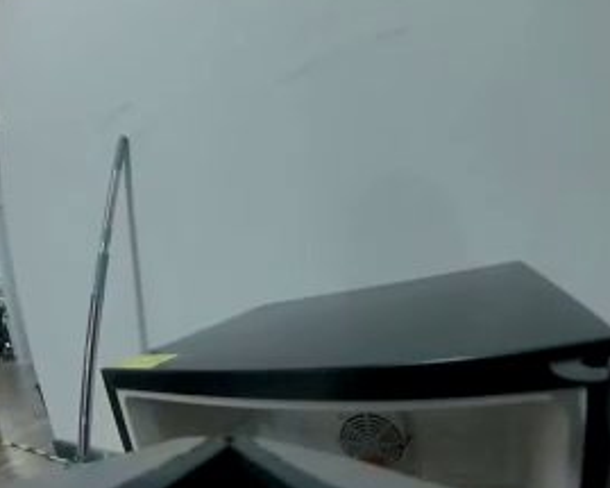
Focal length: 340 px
fridge (x, y)	<368, 341>
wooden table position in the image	Not in frame
